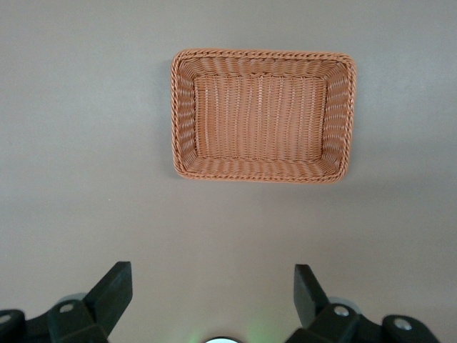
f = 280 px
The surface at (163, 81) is 0mm above the table.
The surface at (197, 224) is 0mm above the table.
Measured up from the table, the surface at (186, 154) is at 31mm.
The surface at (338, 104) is 42mm above the table.
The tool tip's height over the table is 458mm.
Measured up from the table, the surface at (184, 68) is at 43mm.
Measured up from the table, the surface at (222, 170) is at 44mm.
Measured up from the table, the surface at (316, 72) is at 22mm.
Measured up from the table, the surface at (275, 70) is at 24mm.
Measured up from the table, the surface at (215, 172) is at 50mm.
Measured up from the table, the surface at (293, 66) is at 38mm.
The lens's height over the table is 607mm.
